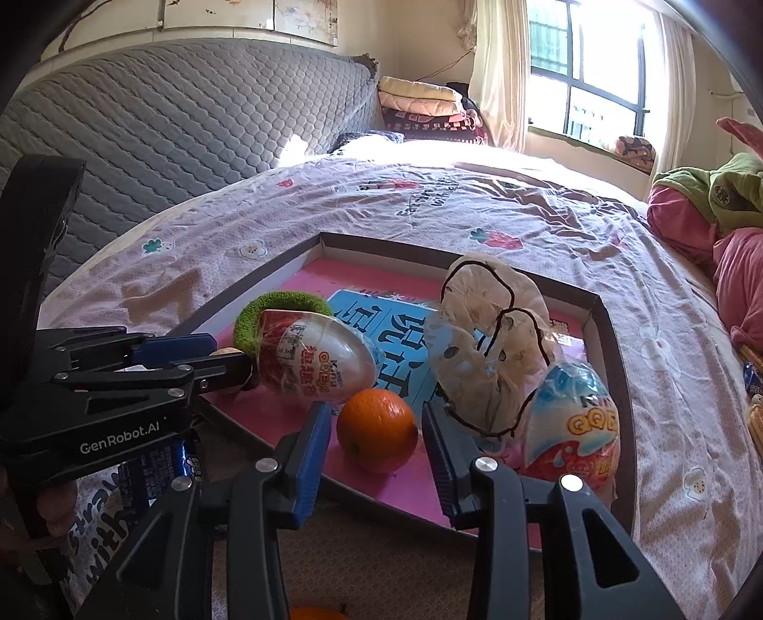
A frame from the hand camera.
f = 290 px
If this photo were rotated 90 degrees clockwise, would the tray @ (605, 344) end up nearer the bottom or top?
bottom
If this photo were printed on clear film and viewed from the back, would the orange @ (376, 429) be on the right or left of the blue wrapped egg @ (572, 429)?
right
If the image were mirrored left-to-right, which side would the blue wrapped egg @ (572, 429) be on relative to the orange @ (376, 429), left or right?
left
